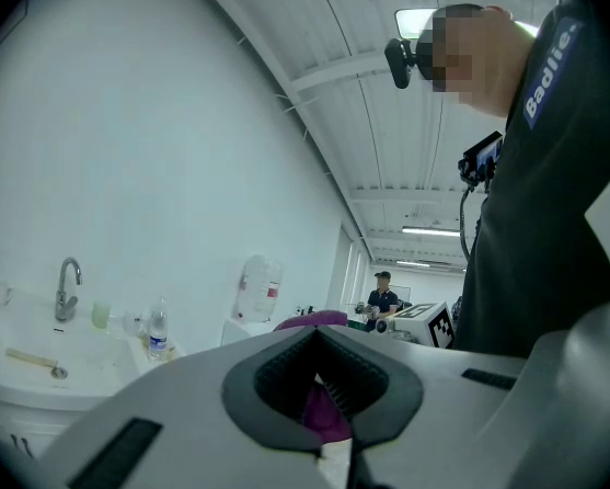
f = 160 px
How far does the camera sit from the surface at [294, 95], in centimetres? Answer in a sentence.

The distance from the camera to the surface at [294, 95] is 122.4 cm.

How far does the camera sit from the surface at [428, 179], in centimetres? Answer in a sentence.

The distance from the camera to the surface at [428, 179] is 192.9 cm.

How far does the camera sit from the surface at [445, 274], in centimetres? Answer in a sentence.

The distance from the camera to the surface at [445, 274] is 396.6 cm.

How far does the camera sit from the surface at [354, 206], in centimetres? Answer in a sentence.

The distance from the camera to the surface at [354, 206] is 294.0 cm.

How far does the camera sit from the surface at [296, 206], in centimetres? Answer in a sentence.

The distance from the camera to the surface at [296, 206] is 173.5 cm.

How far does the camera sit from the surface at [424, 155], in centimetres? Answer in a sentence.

The distance from the camera to the surface at [424, 155] is 161.9 cm.

